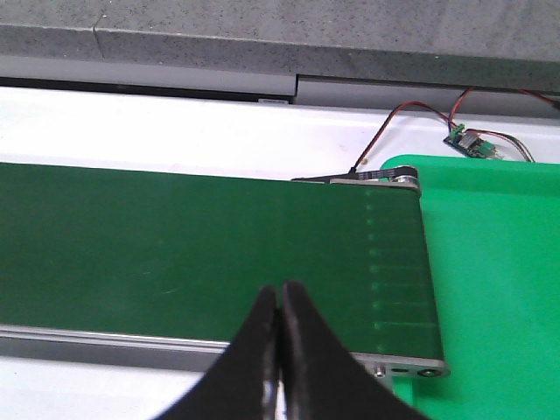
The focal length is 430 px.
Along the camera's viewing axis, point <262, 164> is 480 millimeters out.
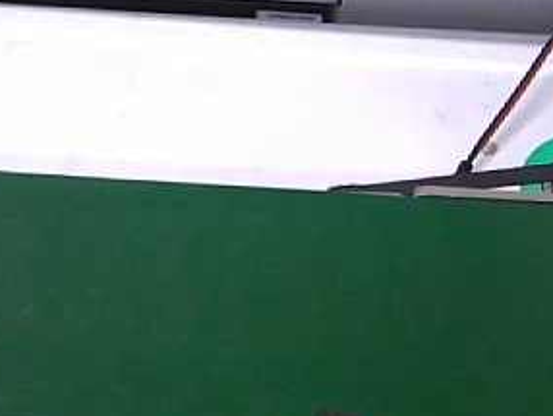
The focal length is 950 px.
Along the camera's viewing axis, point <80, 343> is 338 millimeters out.
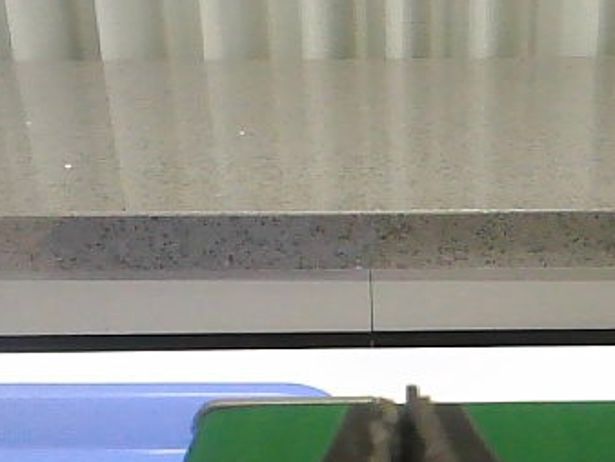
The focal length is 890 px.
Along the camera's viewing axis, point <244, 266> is 586 millimeters out.
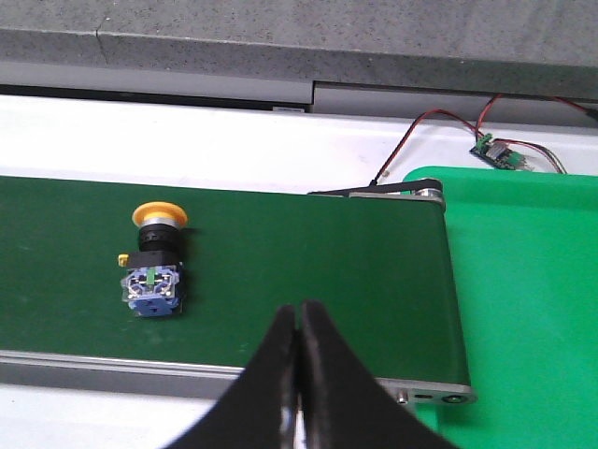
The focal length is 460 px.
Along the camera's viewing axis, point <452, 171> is 447 millimeters out.
